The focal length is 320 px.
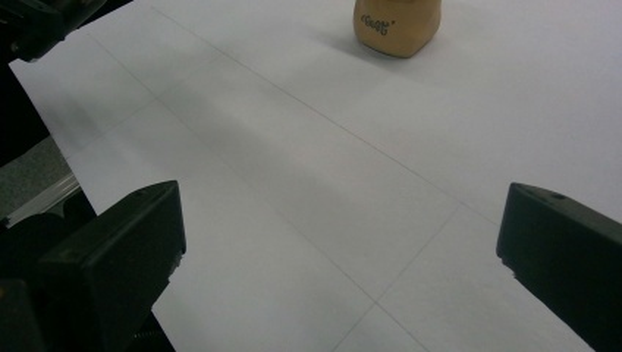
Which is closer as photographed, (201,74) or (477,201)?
(477,201)

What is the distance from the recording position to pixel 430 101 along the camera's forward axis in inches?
10.99

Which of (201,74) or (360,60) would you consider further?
(201,74)

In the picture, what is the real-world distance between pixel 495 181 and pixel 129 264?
0.235m

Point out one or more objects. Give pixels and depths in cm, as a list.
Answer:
- cup (396, 25): 28.7 cm

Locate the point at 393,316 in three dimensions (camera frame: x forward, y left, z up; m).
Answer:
(0.190, -0.050, -0.084)

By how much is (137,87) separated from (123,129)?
6.6 cm

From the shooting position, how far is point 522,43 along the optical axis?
300 millimetres

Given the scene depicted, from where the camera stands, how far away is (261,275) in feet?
0.714

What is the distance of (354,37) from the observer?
0.349 m

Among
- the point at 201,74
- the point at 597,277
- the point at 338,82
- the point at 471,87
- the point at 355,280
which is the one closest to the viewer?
the point at 597,277

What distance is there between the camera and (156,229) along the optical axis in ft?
0.248

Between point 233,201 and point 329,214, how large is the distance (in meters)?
0.078

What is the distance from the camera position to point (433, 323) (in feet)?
0.606

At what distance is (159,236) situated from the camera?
77 mm

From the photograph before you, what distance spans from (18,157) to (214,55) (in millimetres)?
1318

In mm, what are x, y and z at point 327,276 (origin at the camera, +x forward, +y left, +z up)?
(210, -12, -67)

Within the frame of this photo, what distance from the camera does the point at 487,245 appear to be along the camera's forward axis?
0.668 ft
